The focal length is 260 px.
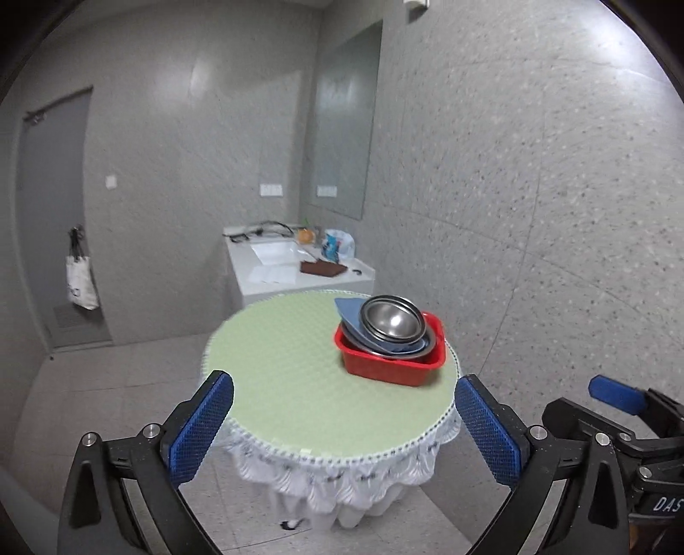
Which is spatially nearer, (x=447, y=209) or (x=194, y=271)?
(x=447, y=209)

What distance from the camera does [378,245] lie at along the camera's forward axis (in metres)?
1.118

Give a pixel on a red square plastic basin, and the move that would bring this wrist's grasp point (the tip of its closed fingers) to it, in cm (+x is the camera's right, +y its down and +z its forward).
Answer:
[393, 363], offset (9.3, 9.4, 35.2)

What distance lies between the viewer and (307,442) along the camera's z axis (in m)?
0.389

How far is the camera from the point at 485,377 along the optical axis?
0.733m

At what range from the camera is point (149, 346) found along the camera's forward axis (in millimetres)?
1707

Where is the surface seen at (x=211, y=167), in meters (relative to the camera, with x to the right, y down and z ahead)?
(-0.893, -0.857, 1.470)

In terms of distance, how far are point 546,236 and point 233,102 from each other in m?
1.875

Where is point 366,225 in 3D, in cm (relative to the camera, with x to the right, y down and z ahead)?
(9.8, -31.3, 116.9)

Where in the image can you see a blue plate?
(349,314)

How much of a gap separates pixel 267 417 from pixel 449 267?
0.685m

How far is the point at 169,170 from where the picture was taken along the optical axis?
131.7 centimetres

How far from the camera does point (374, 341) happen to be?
0.492m

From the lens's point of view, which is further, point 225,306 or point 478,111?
point 225,306

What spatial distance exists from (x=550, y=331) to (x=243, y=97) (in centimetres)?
203.8

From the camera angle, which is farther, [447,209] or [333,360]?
[447,209]

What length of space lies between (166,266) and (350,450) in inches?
71.97

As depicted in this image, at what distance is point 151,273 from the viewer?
154.8 cm

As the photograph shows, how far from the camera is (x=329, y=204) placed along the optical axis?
56.89 inches
